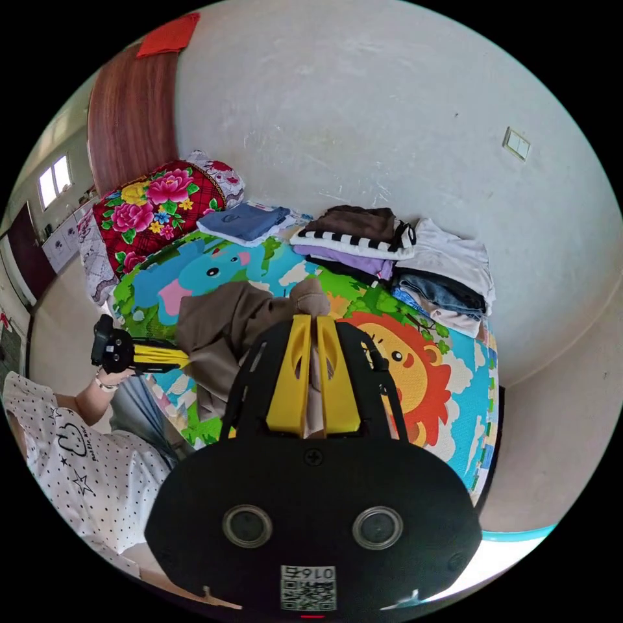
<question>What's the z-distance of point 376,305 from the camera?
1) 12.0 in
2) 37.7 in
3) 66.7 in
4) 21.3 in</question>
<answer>4)</answer>
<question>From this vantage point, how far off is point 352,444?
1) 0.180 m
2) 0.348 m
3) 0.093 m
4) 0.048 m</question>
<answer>4)</answer>
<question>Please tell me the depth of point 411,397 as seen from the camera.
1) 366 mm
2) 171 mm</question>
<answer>1)</answer>
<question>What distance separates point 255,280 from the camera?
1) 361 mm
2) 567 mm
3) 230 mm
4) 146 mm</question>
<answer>2)</answer>
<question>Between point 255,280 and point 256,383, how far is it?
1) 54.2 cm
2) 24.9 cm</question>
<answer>1)</answer>
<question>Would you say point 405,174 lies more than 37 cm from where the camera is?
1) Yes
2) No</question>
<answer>1)</answer>
